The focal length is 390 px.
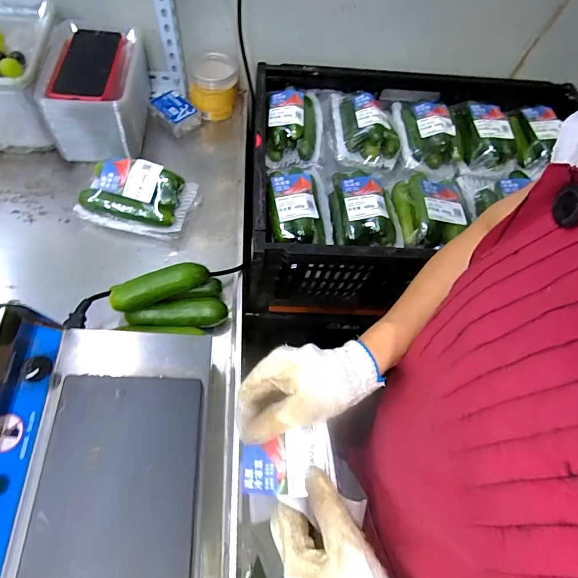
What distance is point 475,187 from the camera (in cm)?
68.9

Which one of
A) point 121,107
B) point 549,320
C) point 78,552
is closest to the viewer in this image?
point 549,320

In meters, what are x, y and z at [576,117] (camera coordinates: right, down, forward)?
(0.214, -0.131, 0.305)

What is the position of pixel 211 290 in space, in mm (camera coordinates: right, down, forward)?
(-104, -1, 512)

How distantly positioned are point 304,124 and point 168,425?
49.9 cm

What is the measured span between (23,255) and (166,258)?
205 mm

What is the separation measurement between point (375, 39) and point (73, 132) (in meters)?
0.544

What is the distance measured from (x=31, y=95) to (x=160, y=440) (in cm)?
48.7

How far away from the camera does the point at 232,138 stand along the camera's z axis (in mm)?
690

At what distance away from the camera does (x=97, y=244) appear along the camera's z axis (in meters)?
0.563

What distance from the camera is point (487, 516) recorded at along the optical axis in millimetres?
224

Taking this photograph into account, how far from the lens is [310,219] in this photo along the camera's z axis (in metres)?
0.559

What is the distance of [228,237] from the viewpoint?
1.928ft

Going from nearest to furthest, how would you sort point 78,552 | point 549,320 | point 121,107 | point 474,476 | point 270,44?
point 549,320
point 474,476
point 78,552
point 121,107
point 270,44

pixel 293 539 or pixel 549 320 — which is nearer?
pixel 549 320

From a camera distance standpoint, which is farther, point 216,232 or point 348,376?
point 216,232

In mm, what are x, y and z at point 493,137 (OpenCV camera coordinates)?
(346, -264, 683)

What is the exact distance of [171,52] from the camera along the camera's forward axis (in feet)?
2.140

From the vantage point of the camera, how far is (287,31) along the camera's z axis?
66.7cm

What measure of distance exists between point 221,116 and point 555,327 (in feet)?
2.081

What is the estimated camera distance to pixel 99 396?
0.356m

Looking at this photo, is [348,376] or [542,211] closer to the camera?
[542,211]

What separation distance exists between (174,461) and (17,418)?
0.456ft
